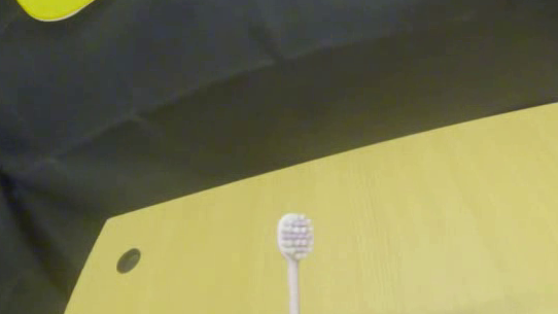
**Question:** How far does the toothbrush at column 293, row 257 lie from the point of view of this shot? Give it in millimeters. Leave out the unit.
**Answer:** 154

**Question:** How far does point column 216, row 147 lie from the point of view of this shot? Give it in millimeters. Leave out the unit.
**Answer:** 661

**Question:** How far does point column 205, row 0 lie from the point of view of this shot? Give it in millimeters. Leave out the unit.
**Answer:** 472

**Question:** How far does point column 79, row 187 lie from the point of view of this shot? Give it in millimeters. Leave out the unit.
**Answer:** 716

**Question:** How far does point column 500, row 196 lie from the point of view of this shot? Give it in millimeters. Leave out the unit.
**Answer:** 371

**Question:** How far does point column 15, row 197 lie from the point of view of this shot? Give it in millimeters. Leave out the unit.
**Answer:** 644

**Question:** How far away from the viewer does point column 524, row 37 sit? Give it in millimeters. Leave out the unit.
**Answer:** 414

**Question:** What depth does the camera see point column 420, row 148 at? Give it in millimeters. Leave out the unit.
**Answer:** 528

